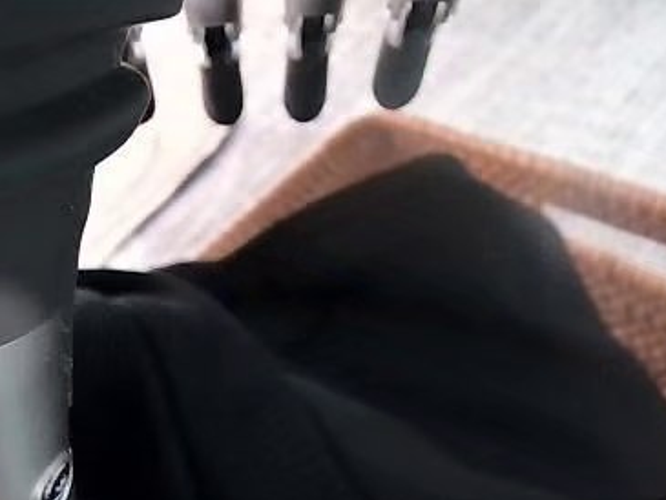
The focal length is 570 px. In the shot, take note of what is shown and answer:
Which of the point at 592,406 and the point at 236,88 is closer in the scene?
the point at 236,88

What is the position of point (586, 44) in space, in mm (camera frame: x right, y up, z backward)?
(272, 226, -708)

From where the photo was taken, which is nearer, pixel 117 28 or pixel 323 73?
pixel 117 28

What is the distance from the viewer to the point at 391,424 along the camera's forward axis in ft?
0.553

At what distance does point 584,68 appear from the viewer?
683mm

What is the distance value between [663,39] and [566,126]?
0.152 m

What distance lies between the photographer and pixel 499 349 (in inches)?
9.79

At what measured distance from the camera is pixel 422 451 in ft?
0.539

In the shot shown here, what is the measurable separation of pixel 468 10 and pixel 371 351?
27.14 inches

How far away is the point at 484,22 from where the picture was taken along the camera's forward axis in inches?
30.84

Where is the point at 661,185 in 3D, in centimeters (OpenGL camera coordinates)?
(27.7, 5.6, -56.6)

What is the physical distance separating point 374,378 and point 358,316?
2.8cm

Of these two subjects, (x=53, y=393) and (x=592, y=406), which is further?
(x=592, y=406)

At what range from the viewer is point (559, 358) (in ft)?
0.838

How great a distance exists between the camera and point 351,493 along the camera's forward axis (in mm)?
140

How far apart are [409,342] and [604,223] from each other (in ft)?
0.409

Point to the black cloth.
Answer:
[393,376]

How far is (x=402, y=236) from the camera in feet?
0.897
